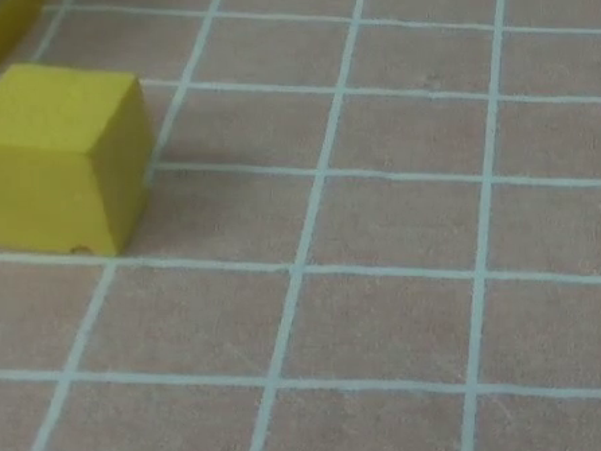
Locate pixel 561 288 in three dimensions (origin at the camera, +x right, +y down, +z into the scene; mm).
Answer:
(67, 17, 313)

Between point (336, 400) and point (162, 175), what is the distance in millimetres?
102

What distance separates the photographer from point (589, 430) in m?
0.278

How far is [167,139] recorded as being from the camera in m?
0.380

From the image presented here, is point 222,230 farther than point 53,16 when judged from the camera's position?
No

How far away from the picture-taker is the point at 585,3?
1.367ft

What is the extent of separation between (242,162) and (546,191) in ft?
0.295

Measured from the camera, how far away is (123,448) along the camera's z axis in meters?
0.292

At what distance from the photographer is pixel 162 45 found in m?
0.417

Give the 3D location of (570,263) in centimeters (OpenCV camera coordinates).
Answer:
(7.2, 1.0, 32.1)

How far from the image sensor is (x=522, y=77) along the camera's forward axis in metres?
0.386

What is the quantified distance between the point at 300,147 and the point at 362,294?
2.59 inches

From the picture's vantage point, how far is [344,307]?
318 mm

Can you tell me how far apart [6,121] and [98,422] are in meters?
0.082

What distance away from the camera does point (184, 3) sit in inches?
17.19

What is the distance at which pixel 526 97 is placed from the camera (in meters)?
0.379

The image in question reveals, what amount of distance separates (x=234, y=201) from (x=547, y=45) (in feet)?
0.399

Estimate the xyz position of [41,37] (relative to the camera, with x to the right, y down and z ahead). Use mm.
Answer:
(-83, -61, 425)

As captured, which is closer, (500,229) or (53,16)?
(500,229)

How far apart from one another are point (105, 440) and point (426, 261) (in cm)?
9.3
